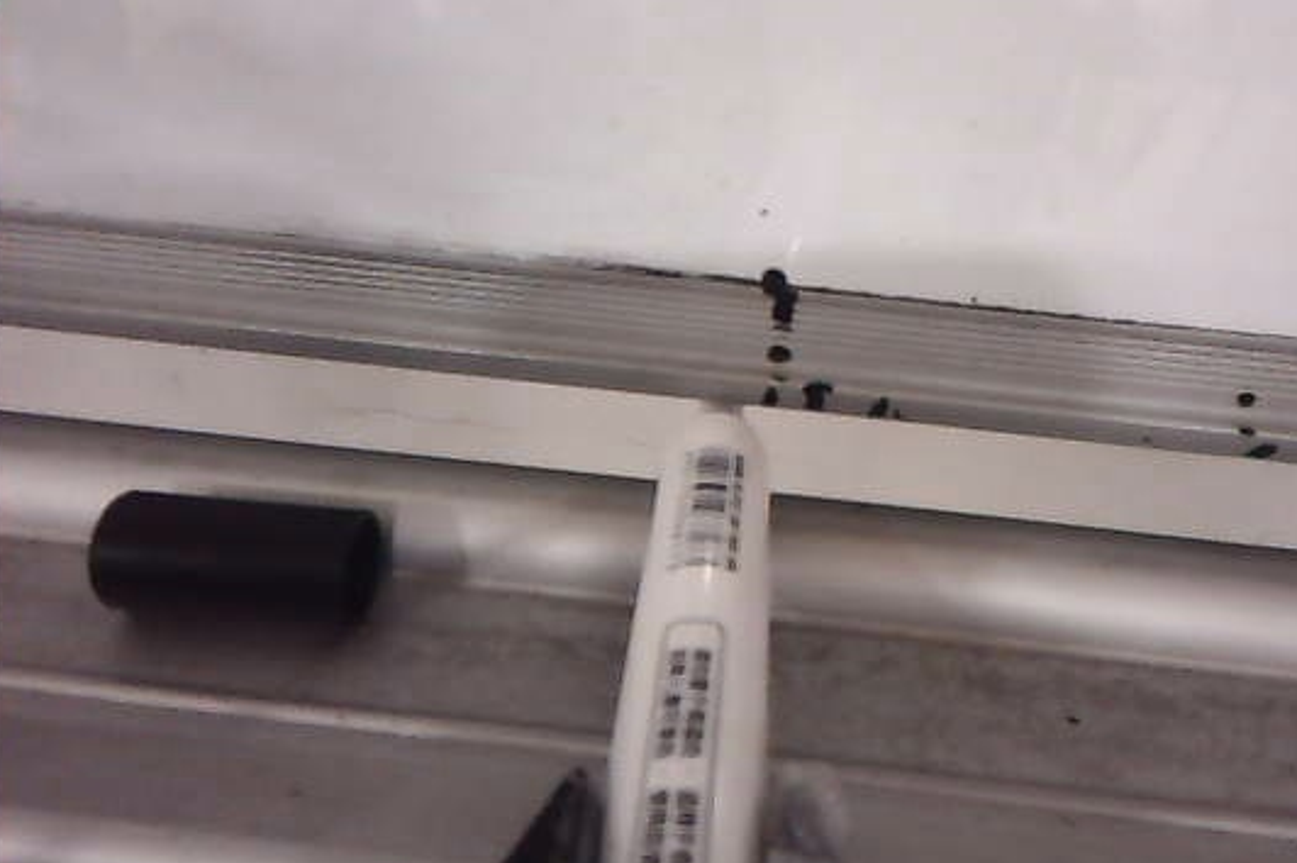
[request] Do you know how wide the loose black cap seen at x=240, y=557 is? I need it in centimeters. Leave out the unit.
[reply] 1.4
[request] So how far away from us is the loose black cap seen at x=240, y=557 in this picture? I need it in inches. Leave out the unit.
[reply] 5.5
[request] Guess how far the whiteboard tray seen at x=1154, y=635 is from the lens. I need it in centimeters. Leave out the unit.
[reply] 15.1
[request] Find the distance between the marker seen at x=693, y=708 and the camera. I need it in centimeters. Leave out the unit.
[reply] 10.8
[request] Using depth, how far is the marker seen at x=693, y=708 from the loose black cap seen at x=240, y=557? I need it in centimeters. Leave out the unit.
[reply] 6.8
